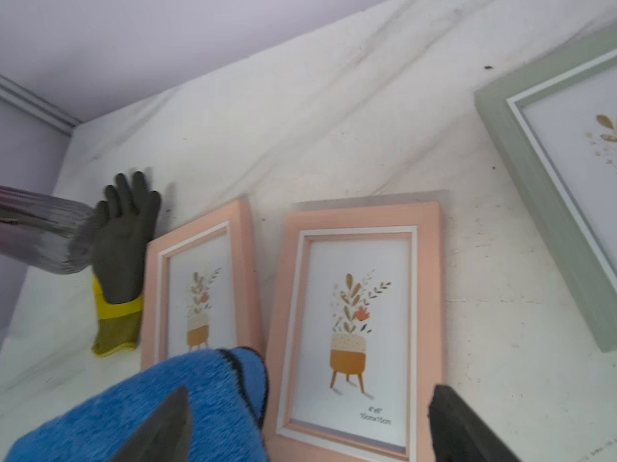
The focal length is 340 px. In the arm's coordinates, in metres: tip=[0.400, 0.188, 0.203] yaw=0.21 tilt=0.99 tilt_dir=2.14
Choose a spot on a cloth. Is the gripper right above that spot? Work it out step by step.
Cloth: at (223, 432)
Spot straight below the gripper: (432, 394)
Error right in the image ~ -0.079 m
Error up in the image ~ -0.014 m
Image right, in the arm's axes = (cos(yaw), sin(yaw)) = (cos(0.21), sin(0.21)) = (0.978, 0.208)
Image up, in the arm's axes = (-sin(yaw), cos(yaw)) = (-0.208, 0.978)
Move = error right * image right + error up * image up = -0.079 * (0.978, 0.208) + (-0.014) * (-0.208, 0.978) = (-0.074, -0.030) m
Goal = tip + move = (0.400, 0.188) + (-0.074, -0.030) = (0.326, 0.158) m
Length of the move = sqrt((-0.074)**2 + (-0.030)**2) = 0.080 m
Lined up (within 0.02 m)? 0.080 >= 0.02, so no
